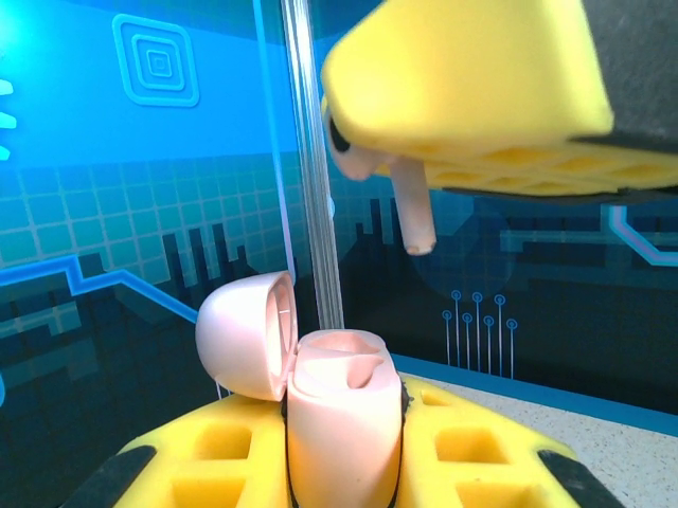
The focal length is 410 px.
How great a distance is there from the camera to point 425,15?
5.7cm

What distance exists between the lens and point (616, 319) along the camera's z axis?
56.7 cm

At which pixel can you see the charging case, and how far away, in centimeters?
(344,418), 6.3 centimeters

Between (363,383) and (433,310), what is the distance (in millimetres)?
691

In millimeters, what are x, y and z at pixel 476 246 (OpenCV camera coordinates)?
(221, -12, 665)

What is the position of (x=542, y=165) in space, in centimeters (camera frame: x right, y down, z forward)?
(3.4, -1.5, 6.8)

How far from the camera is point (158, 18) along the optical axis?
57.6 cm

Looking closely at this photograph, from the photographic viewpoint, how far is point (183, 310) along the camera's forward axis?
62.3 cm

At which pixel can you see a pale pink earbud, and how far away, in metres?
(411,212), 0.075 metres

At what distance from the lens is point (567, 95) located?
2.03 inches

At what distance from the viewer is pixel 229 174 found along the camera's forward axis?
68.0cm

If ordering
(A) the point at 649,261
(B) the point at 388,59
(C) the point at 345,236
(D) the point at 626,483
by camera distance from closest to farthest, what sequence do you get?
1. (B) the point at 388,59
2. (D) the point at 626,483
3. (A) the point at 649,261
4. (C) the point at 345,236

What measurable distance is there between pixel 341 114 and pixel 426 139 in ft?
0.043

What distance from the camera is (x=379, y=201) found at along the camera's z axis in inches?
29.73

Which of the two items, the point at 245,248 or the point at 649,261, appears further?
the point at 245,248

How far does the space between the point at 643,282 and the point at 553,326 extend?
0.440 ft

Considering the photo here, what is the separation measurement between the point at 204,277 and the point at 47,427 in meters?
0.272

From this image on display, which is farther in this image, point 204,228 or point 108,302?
point 204,228

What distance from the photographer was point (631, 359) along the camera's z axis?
1.853 ft
